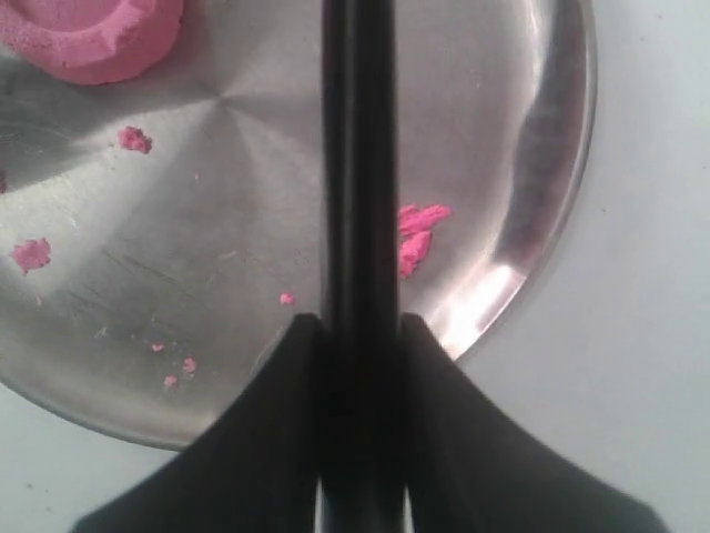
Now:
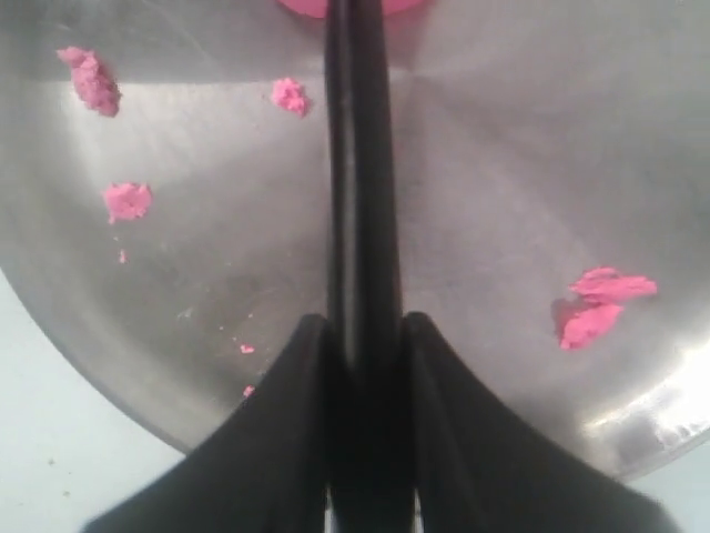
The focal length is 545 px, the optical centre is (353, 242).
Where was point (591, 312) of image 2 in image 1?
[408, 242]
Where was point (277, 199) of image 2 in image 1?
[147, 222]
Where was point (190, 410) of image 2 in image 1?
[124, 405]
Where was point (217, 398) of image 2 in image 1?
[145, 392]
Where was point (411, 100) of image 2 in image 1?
[226, 120]
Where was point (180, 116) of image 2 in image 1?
[54, 179]
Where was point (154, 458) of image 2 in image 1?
[110, 454]
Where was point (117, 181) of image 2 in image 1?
[18, 242]
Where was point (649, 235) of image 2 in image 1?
[432, 173]
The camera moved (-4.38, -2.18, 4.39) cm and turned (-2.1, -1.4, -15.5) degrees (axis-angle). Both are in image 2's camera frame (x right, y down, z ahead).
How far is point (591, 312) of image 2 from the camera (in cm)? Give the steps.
Match in image 1: (408, 242)
Lens distortion: small
Without the rotation = (408, 242) rotated by (2.1, 1.4, 15.5) degrees = (422, 239)
Parallax in x = 422 - 591 = -169 px
Pixels from centre = 422 - 353 = 69 px
Depth = (focal length * move right - pixels from centre * move ahead) / parallax = (545 * (-4.38) - 69 * 4.39) / (-169) = (-2387.1 - 302.91) / (-169) = -2690.01 / (-169) = 15.9 cm
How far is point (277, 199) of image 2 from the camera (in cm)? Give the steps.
Match in image 1: (147, 222)
Lens distortion: small
Without the rotation = (147, 222) rotated by (2.1, 1.4, 15.5) degrees = (177, 150)
Parallax in x = 177 - 277 = -100 px
Pixels from centre = 177 - 353 = -176 px
Depth = (focal length * move right - pixels from centre * move ahead) / parallax = (545 * (-4.38) - (-176) * 4.39) / (-100) = (-2387.1 - (-772.64)) / (-100) = -1614.46 / (-100) = 16.1 cm
